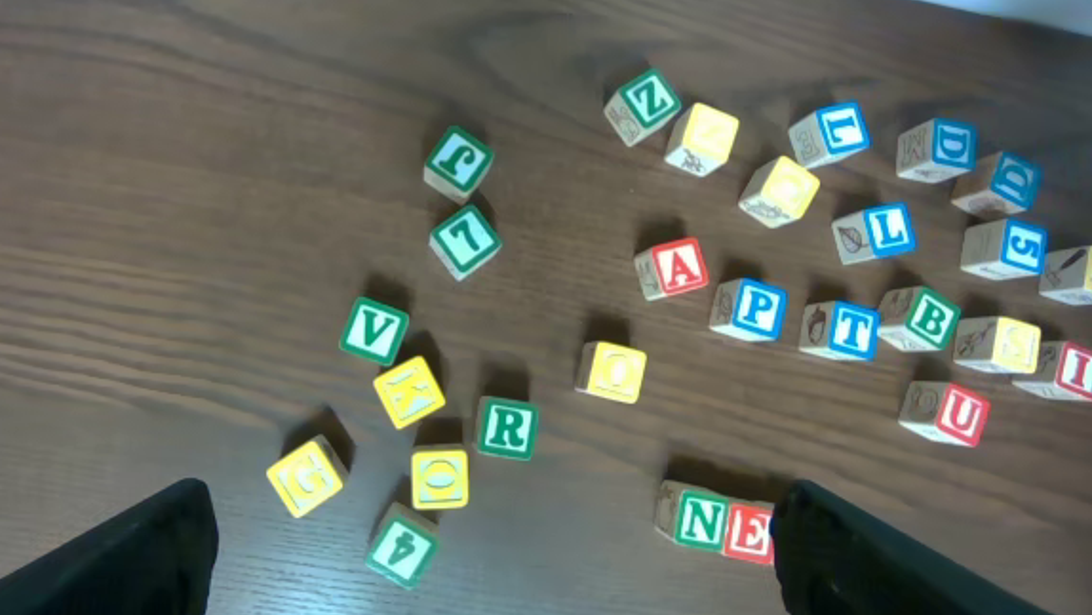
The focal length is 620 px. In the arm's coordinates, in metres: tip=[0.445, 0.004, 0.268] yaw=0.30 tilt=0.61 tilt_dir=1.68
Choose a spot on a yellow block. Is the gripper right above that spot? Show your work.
Yellow block: pixel (406, 385)
Where the gripper would land: (424, 419)
Error right in the image ≈ -0.012 m
Error up in the image ≈ 0.020 m
Image right, in the arm's axes = (cos(yaw), sin(yaw)) = (cos(0.30), sin(0.30)) = (0.955, 0.296)
Image up, in the arm's axes = (-sin(yaw), cos(yaw)) = (-0.296, 0.955)
Move = error right · image right + error up · image up = -0.012 · (0.955, 0.296) + 0.020 · (-0.296, 0.955) = (-0.017, 0.016) m
Goal = tip + move = (0.445, 0.004) + (-0.017, 0.016) = (0.428, 0.020) m
Distance to move = √((-0.017)² + 0.016²) = 0.023 m
Lined up (within 0.02 m)? 0.023 ≥ 0.02, so no
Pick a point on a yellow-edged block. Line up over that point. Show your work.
Yellow-edged block: pixel (305, 476)
Where the gripper would land: (424, 419)
Error right in the image ≈ -0.063 m
Error up in the image ≈ -0.029 m
Image right, in the arm's axes = (cos(yaw), sin(yaw)) = (cos(0.30), sin(0.30)) = (0.955, 0.296)
Image up, in the arm's axes = (-sin(yaw), cos(yaw)) = (-0.296, 0.955)
Move = error right · image right + error up · image up = -0.063 · (0.955, 0.296) + (-0.029) · (-0.296, 0.955) = (-0.052, -0.046) m
Goal = tip + move = (0.445, 0.004) + (-0.052, -0.046) = (0.393, -0.042) m
Distance to move = √((-0.052)² + (-0.046)²) = 0.069 m
Lined up already (within 0.02 m)? 0.069 ≥ 0.02, so no
